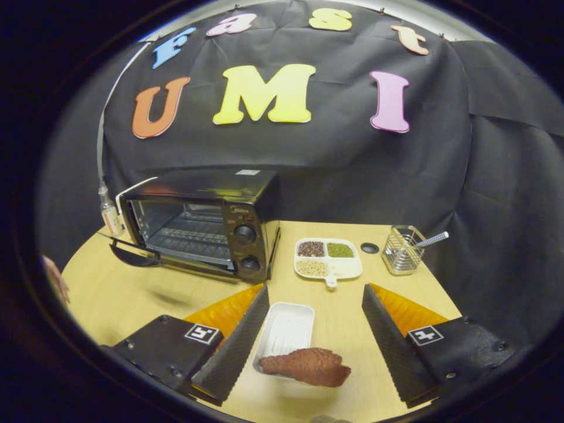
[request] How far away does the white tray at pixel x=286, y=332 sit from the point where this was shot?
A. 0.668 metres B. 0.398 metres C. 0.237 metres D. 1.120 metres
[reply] C.
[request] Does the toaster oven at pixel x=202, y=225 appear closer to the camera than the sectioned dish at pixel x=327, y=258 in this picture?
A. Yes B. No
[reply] B.
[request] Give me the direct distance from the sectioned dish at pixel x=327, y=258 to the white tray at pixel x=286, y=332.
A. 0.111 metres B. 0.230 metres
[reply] B.
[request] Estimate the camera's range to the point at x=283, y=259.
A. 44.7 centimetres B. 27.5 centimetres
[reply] A.
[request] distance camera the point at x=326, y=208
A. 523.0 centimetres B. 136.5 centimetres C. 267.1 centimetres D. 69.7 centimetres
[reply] D.
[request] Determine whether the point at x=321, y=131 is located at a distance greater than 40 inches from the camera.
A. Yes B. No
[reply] B.
